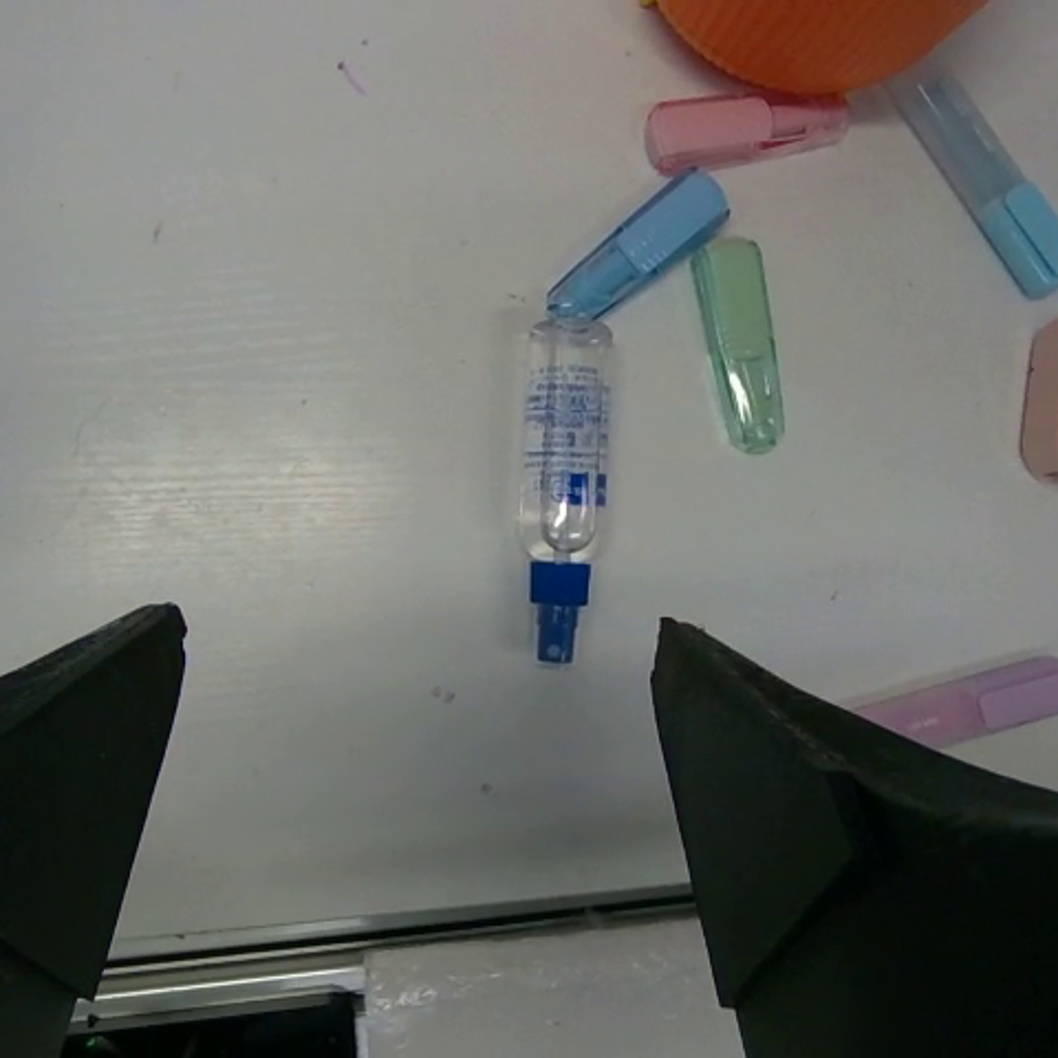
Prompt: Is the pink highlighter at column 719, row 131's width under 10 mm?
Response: No.

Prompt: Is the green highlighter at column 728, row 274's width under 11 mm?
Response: No.

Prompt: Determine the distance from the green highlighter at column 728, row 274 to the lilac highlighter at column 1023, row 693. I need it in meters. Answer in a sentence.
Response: Measured in 3D, the distance from the green highlighter at column 728, row 274 to the lilac highlighter at column 1023, row 693 is 0.207 m.

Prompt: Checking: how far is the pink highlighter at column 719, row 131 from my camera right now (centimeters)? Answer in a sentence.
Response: Seen from the camera, the pink highlighter at column 719, row 131 lies at a depth of 34.2 cm.

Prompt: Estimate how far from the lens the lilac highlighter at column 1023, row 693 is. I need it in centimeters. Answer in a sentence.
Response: The estimated depth of the lilac highlighter at column 1023, row 693 from the camera is 34.7 cm.

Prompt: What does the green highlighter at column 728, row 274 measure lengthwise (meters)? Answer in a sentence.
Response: In real life, the green highlighter at column 728, row 274 is about 0.086 m long.

